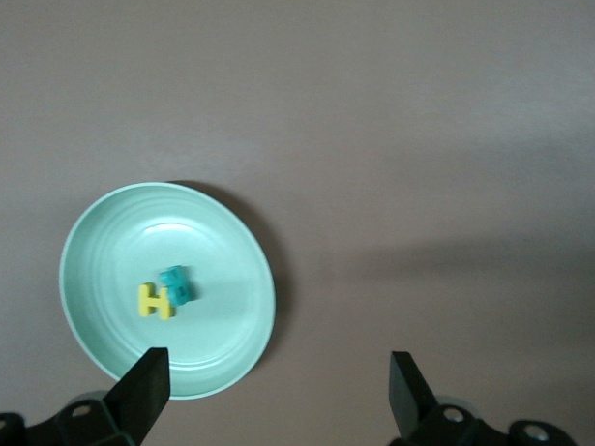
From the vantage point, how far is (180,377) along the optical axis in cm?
35.3

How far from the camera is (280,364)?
35.1cm

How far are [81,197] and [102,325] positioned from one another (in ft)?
0.406

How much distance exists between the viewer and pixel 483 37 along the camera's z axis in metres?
0.287

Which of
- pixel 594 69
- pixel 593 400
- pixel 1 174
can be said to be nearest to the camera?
pixel 594 69

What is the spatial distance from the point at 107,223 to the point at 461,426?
0.329 metres

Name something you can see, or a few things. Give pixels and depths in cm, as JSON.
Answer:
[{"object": "mint green plate", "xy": [118, 252], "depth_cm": 35.2}, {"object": "teal letter", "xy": [176, 285], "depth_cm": 33.4}]

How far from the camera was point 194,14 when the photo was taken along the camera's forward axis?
0.316 m

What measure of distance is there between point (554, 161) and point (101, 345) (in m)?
0.431

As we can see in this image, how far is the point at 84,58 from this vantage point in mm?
336

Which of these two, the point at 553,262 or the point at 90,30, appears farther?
the point at 90,30

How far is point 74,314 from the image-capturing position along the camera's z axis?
1.145 feet

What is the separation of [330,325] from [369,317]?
1.40 inches

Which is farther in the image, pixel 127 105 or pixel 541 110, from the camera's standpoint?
pixel 127 105

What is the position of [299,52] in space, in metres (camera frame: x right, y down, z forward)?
(0.002, -0.140, 0.308)

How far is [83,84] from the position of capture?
33.9cm

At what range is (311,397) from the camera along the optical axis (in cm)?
35.2

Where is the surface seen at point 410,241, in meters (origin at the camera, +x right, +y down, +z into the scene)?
(0.096, 0.016, 0.317)
